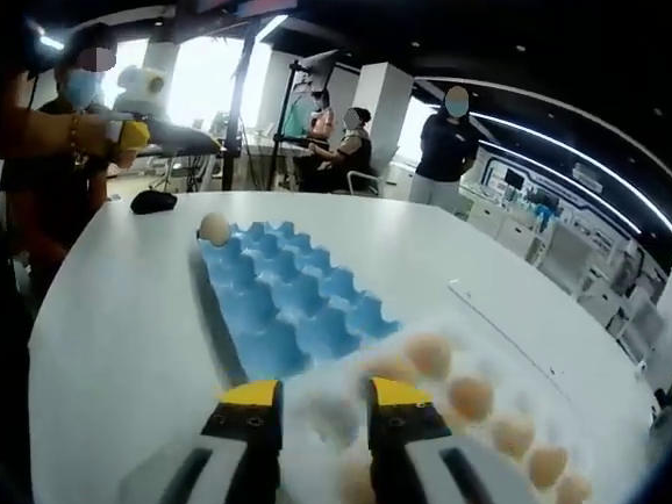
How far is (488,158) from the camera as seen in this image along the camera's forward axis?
5733 mm

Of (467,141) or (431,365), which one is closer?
(431,365)

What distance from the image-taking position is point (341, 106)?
14.109 ft

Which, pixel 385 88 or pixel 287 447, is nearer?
pixel 287 447

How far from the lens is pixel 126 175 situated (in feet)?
9.116

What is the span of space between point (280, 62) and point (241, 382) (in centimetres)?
496.9

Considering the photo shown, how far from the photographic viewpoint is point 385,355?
0.553ft

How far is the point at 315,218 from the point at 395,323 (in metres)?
0.318

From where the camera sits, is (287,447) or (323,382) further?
(323,382)

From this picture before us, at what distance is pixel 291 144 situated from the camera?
6.182 feet

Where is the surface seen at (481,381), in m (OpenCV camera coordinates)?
(0.114, 0.097, 0.144)

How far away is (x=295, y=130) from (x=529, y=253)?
235.6 centimetres

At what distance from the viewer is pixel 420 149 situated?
1713 millimetres

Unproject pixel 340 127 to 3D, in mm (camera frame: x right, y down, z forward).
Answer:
(100, -2505, 4442)

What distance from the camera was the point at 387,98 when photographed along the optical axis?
3657 millimetres

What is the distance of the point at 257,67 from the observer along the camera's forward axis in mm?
3254

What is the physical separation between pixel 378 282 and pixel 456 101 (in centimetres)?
179.4

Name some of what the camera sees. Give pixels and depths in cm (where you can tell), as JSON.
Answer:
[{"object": "egg tray", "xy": [294, 304]}, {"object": "white tray", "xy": [488, 367], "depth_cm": 17.8}]
